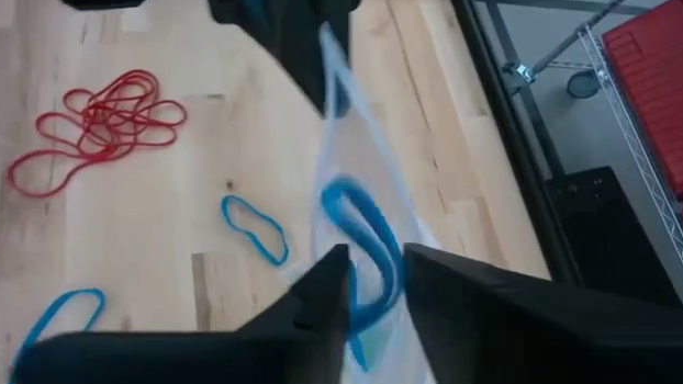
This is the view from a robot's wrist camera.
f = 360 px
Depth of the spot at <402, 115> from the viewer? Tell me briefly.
Close to 405 mm.
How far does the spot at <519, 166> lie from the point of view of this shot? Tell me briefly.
Roughly 413 mm.
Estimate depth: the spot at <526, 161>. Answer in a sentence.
The spot at <526, 161> sits about 409 mm away.
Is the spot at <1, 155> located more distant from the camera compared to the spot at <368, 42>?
No.
